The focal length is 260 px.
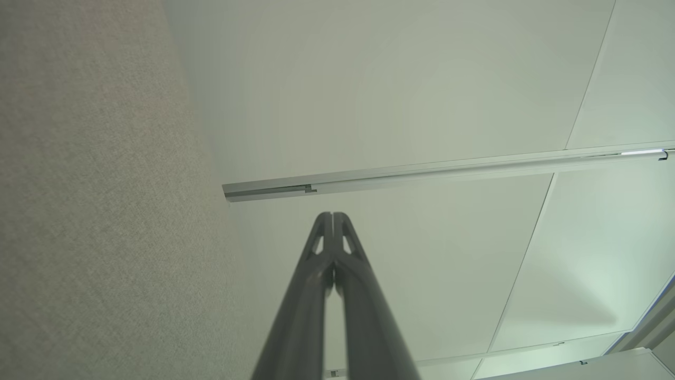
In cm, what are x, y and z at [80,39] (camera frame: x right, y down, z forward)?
(-17.6, -10.8, 16.2)

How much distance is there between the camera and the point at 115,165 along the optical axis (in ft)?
0.61

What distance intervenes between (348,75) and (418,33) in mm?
183

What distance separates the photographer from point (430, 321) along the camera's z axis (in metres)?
1.10

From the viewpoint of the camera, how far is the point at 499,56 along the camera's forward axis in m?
0.63

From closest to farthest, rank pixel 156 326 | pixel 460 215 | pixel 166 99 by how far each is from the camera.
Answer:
pixel 156 326 → pixel 166 99 → pixel 460 215

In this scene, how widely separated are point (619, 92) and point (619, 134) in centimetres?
14.6

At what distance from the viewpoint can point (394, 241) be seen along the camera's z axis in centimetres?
87.9

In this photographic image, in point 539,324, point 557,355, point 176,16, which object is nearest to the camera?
point 176,16

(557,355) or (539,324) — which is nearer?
(539,324)

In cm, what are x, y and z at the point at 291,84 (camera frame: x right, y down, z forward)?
(-11.1, -27.2, 60.2)

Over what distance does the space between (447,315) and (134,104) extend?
1239mm

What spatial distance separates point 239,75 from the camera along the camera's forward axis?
579mm

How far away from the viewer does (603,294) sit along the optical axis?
1.15 metres

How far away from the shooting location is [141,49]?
229 mm

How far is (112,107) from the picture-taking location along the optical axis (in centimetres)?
18.7

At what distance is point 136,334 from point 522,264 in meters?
1.19

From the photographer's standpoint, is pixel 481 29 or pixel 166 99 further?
pixel 481 29

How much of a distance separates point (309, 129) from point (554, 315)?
142.0 cm

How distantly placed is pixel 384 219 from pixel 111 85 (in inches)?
29.02

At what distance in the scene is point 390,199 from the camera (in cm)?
80.0

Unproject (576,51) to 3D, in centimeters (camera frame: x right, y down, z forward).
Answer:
(61.6, -38.7, 63.9)
